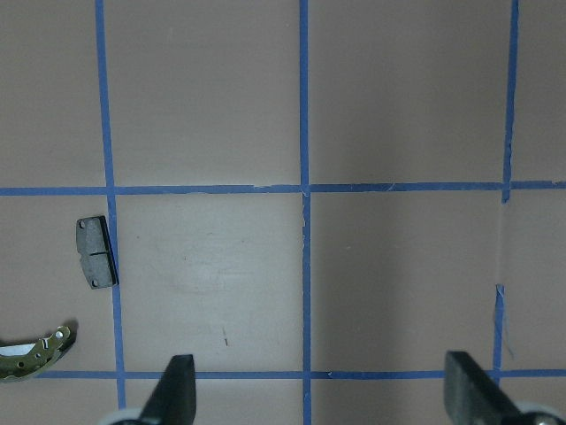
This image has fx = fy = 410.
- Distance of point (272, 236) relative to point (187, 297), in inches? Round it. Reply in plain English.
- Straight line: 5 in.
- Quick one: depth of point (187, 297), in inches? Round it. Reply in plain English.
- It's roughly 20 in from the lens.
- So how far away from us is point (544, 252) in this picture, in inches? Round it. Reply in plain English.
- I'd say 20 in.
